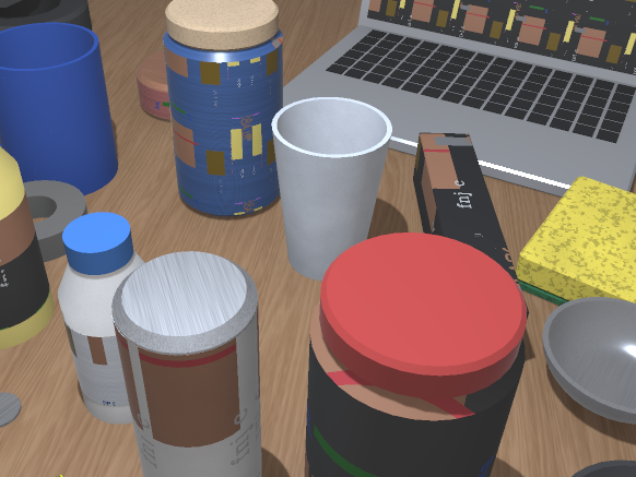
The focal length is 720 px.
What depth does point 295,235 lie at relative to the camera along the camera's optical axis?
451mm

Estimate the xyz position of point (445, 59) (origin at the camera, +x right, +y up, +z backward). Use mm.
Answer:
(124, 175, -706)

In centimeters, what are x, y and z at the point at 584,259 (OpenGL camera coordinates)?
(16.4, -1.3, -45.2)

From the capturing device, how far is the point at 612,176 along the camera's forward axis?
1.820ft

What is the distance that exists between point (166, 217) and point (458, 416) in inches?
12.88

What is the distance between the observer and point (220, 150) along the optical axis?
47.6 centimetres

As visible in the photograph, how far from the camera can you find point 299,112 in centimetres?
44.8

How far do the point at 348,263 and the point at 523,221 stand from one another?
0.983ft

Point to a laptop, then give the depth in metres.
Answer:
(522,26), 0.700 metres

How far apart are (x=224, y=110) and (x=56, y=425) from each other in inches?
8.31

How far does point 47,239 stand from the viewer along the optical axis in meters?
0.464

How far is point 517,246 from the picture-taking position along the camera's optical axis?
0.504 m

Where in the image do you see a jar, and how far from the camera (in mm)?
(408,392), 231 mm

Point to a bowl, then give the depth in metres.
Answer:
(624,360), 0.419 metres

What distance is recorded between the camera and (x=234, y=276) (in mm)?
269

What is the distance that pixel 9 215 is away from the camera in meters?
0.372
